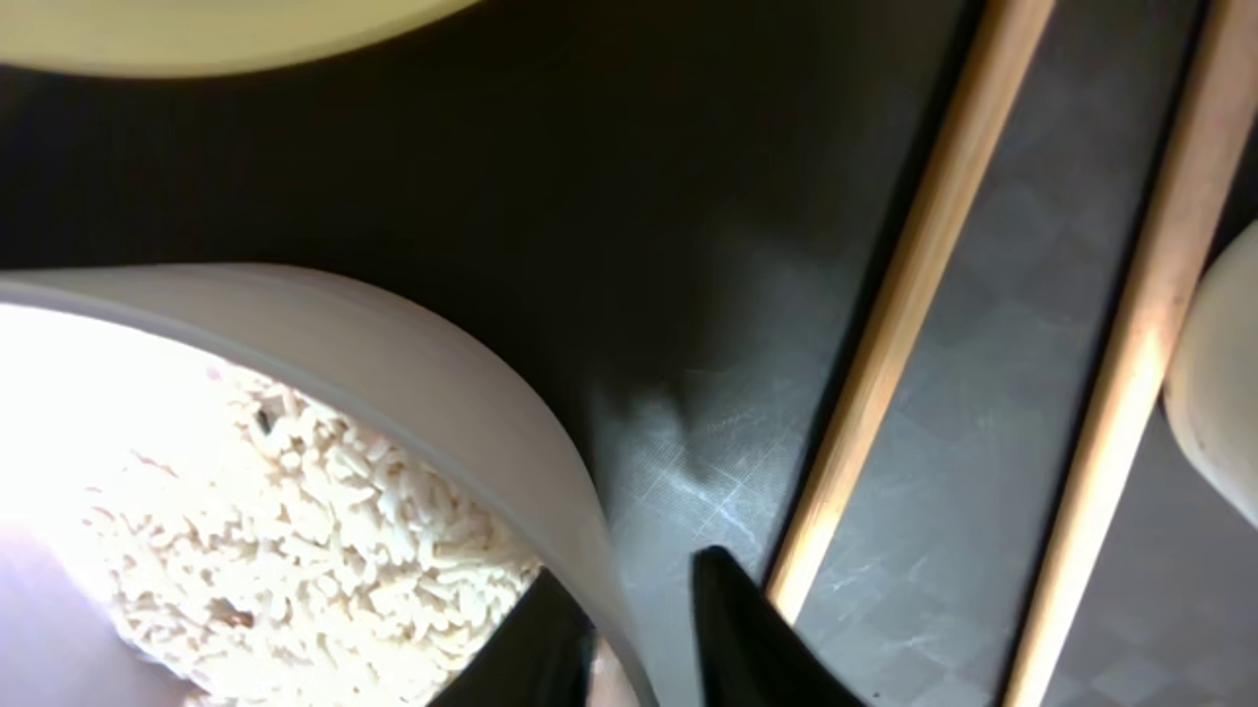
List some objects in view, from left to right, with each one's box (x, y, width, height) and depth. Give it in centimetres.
- white round object: [0, 265, 655, 442]; 7.5 cm
- white rice: [85, 363, 454, 344]; 10.2 cm
- wooden stick: [767, 0, 287, 623]; 8.1 cm
- wooden stick: [1004, 0, 254, 707]; 8.4 cm

